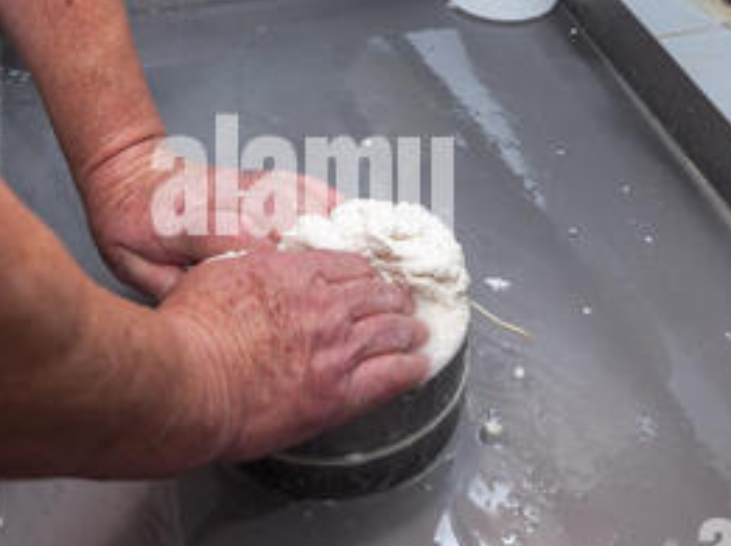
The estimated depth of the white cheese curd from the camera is 92.5 centimeters.
